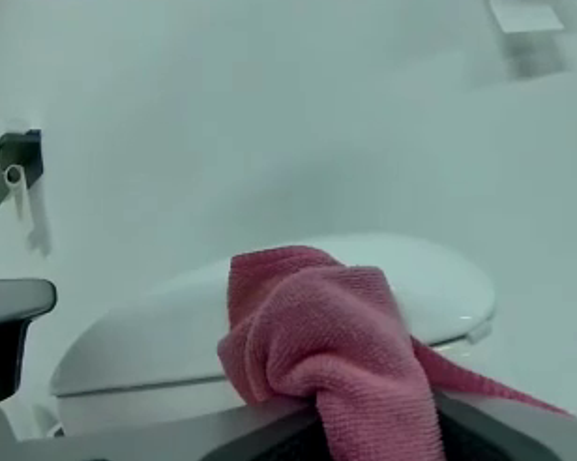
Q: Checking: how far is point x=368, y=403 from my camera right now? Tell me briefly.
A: 70 millimeters, roughly.
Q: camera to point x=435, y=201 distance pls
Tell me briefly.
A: 351 millimeters from the camera.
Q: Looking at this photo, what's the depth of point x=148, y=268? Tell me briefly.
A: About 554 millimeters.
